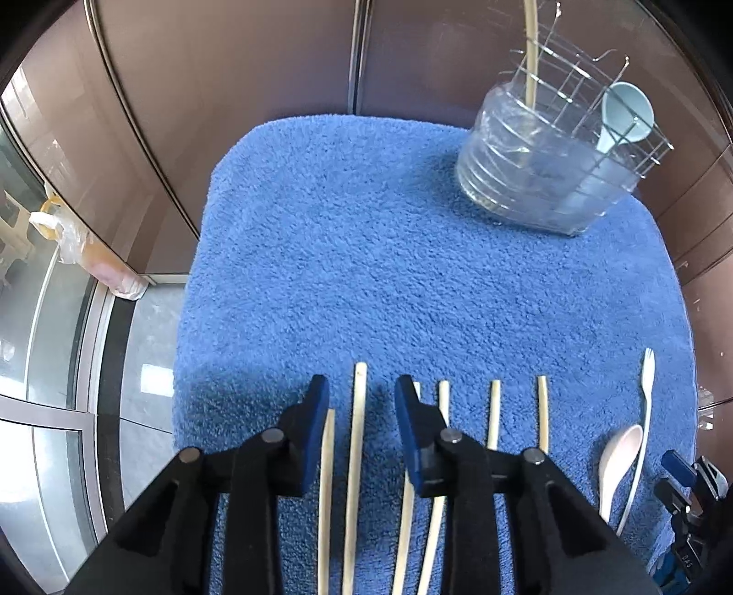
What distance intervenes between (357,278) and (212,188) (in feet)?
0.466

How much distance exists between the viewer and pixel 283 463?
0.071m

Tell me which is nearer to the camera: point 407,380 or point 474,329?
point 407,380

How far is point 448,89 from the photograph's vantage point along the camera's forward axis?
0.195 meters

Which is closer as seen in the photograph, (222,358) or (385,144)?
(222,358)

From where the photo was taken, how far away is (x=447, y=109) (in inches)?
8.62

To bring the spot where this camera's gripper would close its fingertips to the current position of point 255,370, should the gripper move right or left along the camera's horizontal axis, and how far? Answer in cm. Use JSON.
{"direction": "left", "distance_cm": 5.7}

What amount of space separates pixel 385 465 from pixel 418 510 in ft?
0.111

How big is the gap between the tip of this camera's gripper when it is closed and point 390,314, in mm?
44

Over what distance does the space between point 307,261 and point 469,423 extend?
0.133m

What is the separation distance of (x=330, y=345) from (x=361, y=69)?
0.234 m

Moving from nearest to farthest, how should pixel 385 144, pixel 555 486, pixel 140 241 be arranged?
pixel 555 486, pixel 385 144, pixel 140 241

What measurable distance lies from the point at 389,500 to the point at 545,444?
102 millimetres

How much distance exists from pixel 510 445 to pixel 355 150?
0.238m

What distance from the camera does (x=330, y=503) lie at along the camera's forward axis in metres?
0.118

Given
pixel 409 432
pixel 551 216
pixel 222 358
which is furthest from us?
pixel 551 216

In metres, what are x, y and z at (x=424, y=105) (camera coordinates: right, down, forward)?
(0.060, -0.198, 0.219)

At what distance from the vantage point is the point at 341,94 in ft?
0.686

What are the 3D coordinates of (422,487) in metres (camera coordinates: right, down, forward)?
(0.017, 0.050, 0.066)

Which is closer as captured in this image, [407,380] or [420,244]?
[407,380]

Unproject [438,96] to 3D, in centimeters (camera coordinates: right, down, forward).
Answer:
(7.2, -20.2, 20.5)

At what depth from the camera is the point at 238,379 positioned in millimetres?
138

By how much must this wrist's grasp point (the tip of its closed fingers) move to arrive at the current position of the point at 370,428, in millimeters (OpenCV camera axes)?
(4, 27, 5)

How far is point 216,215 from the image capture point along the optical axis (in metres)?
0.173

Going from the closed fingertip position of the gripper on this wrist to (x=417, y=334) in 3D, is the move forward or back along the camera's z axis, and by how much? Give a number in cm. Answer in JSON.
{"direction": "forward", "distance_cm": 2.5}

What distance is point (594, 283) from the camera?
0.181 metres

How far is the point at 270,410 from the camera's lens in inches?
5.28
